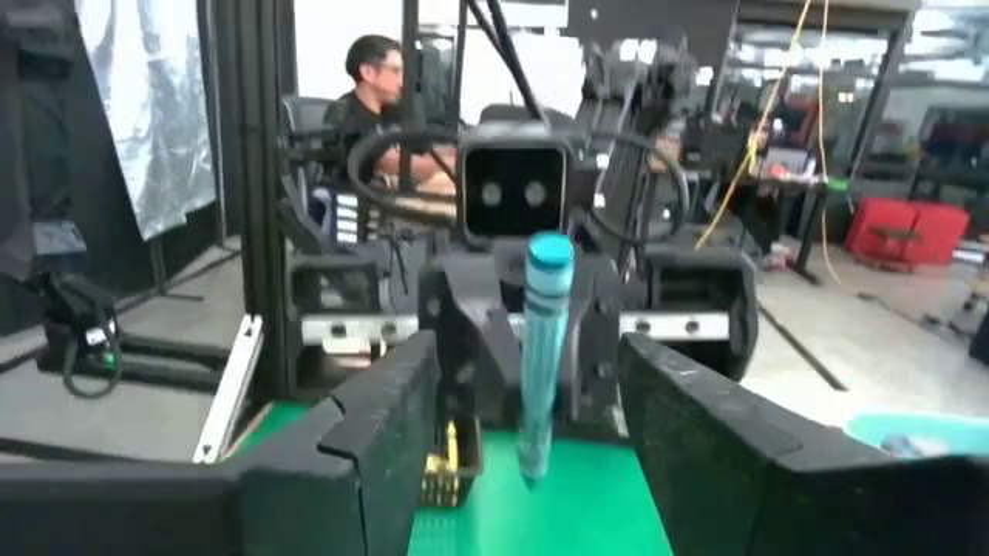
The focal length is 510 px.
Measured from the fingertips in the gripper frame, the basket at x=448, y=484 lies 2in left, 10in down and 10in forward.
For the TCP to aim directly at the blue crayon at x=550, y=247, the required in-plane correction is 0in right and 1in up.
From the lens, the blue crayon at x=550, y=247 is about 4in away.
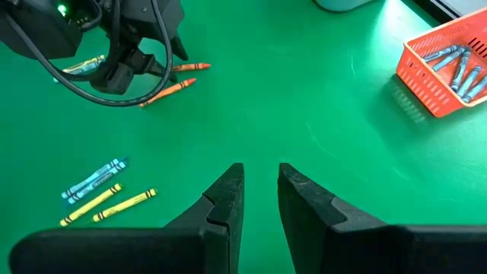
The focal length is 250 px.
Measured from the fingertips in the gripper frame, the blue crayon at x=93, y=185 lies 8in left, 4in down and 7in forward.
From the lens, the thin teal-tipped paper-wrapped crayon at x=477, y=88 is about 13in away.
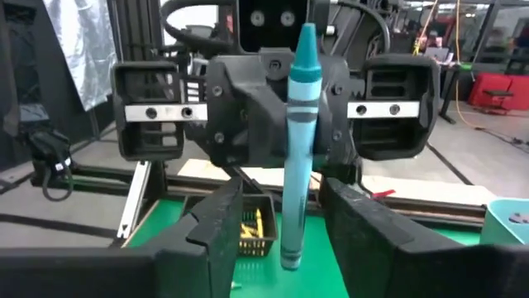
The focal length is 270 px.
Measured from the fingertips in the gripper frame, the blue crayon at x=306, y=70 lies 0in right, 2in up and 1in back.
